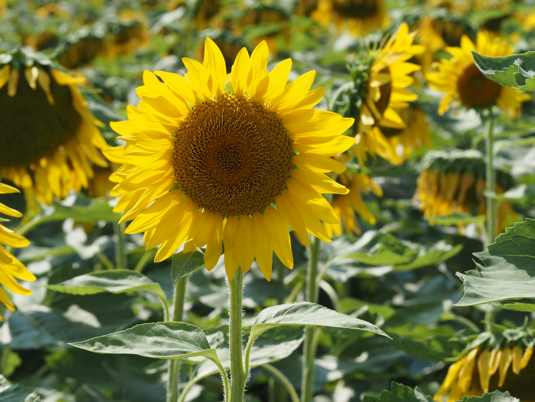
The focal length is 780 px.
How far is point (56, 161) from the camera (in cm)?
104.9
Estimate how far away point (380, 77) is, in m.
0.88
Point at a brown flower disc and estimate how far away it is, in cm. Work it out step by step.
Pixel: (232, 156)
Opposite edges: (194, 107), (269, 201)
Size in pixels = √((269 - 194)² + (201 - 107)²) = 120 px
True size ≈ 10.3 cm
Depth = focal length × true size / size in pixels = 780 × 10.3 / 120 = 67.0 cm
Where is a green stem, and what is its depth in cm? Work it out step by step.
Pixel: (490, 183)
Opposite edges: (489, 118), (491, 243)
Size in pixels = √((491 - 489)² + (243 - 118)²) = 125 px
True size ≈ 16.9 cm
Depth = focal length × true size / size in pixels = 780 × 16.9 / 125 = 105.5 cm
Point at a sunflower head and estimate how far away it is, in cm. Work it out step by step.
Pixel: (228, 160)
Opposite edges: (113, 175), (352, 143)
Size in pixels = √((352 - 113)² + (175 - 143)²) = 241 px
True size ≈ 20.7 cm
Depth = focal length × true size / size in pixels = 780 × 20.7 / 241 = 67.0 cm
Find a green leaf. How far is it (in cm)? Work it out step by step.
Pixel: (154, 341)
Opposite edges: (70, 343), (207, 341)
Size in pixels = √((207 - 70)² + (343 - 341)²) = 137 px
True size ≈ 10.8 cm
Depth = focal length × true size / size in pixels = 780 × 10.8 / 137 = 61.5 cm
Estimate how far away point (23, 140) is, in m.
1.00
